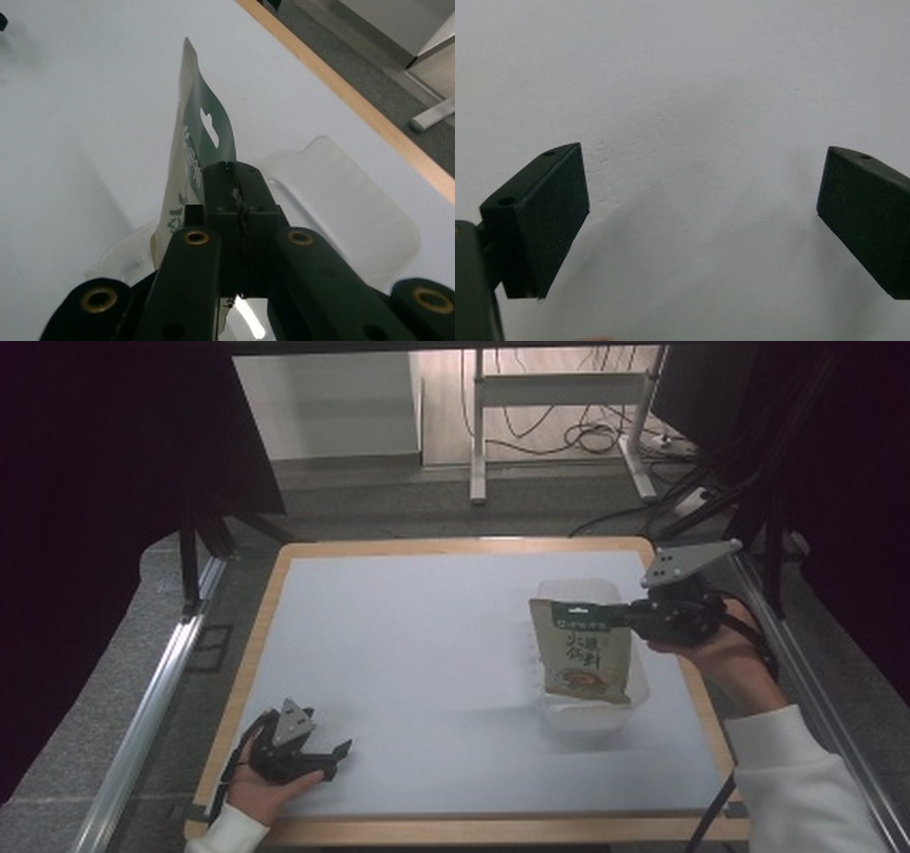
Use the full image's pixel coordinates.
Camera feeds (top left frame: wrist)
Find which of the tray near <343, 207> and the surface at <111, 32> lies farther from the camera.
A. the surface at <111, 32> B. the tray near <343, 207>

A. the surface at <111, 32>

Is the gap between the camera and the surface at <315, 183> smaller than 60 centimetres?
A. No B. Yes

B. Yes

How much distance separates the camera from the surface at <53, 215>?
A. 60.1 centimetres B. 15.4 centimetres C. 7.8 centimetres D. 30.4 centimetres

D. 30.4 centimetres

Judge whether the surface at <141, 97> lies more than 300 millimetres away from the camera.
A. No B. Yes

B. Yes

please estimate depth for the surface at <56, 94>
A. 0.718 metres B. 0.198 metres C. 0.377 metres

C. 0.377 metres

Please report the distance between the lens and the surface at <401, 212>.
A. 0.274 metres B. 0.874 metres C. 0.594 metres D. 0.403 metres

A. 0.274 metres

